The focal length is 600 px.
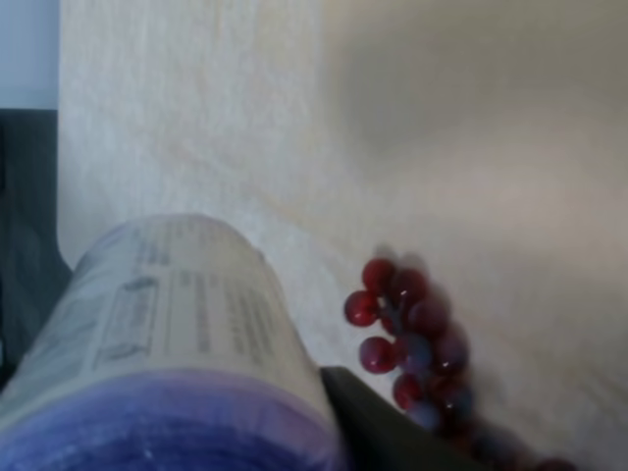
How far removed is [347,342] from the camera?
13.03 inches

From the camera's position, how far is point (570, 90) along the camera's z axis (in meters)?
0.228

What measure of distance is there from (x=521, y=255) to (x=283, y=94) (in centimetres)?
17.2

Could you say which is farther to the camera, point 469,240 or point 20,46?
point 20,46

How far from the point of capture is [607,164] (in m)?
0.220

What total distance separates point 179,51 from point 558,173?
287mm

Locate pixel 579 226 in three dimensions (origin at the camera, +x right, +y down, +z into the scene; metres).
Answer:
(0.099, -0.008, 0.231)

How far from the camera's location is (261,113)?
0.367 metres

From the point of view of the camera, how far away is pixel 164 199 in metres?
0.457

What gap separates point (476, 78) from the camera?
0.857 feet

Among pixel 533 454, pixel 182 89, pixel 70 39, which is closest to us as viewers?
pixel 533 454

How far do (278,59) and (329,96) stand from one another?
48mm

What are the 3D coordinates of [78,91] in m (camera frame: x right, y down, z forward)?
(-0.215, -0.140, 0.544)

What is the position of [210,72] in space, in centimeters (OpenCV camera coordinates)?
(-7.2, -11.6, 39.8)

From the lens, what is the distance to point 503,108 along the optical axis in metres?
0.252

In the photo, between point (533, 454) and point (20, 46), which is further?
point (20, 46)

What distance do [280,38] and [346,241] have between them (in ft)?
0.411

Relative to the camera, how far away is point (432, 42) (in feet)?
0.908

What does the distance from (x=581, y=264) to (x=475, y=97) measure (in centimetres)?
8.4

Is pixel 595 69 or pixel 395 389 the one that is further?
pixel 395 389

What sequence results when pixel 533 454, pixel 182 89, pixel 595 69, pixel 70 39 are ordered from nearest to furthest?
pixel 595 69, pixel 533 454, pixel 182 89, pixel 70 39

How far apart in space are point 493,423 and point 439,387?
28mm

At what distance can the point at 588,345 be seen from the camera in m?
0.234
